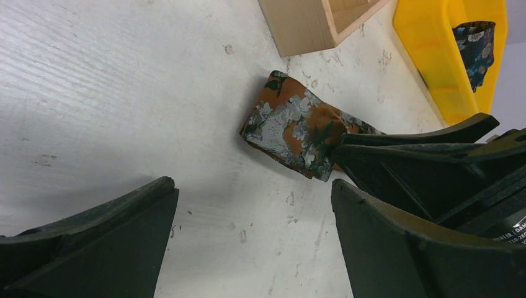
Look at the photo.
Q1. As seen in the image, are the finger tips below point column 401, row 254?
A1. No.

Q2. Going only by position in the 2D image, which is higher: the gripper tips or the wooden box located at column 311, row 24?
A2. The wooden box located at column 311, row 24.

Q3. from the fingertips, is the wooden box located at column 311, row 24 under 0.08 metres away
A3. No.

